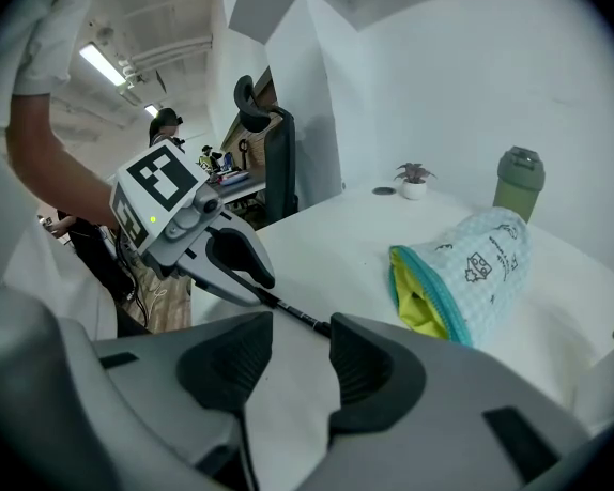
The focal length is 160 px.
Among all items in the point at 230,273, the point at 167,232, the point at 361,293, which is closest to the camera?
the point at 167,232

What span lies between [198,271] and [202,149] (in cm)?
534.4

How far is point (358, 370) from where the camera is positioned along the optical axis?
68 mm

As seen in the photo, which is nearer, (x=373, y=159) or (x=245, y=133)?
(x=373, y=159)

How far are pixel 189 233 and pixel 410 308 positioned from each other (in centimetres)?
23.7

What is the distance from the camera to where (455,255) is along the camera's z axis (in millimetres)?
117

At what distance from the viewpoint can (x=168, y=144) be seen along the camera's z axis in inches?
4.37

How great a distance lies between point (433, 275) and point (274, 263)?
0.712 ft

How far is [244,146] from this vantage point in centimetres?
211.8

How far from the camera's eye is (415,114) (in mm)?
359

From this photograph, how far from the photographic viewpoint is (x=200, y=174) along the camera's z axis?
14.4 cm

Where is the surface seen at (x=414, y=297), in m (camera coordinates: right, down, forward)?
(0.108, 0.054, 0.143)

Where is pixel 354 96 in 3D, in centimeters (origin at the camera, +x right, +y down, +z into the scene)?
(16.5, -50.3, 41.3)

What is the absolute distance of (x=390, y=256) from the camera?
0.560 ft

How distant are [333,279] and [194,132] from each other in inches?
223.90

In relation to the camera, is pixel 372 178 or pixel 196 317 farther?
pixel 372 178

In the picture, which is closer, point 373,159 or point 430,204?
point 430,204

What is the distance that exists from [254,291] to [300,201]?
85.8cm

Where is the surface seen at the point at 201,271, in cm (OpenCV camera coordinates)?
(-10.5, 2.7, 14.4)

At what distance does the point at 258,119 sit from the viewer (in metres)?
0.41

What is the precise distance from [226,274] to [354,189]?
1.441 ft

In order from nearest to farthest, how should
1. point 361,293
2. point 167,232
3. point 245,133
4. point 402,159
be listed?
1. point 167,232
2. point 361,293
3. point 402,159
4. point 245,133

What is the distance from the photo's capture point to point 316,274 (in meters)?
0.23
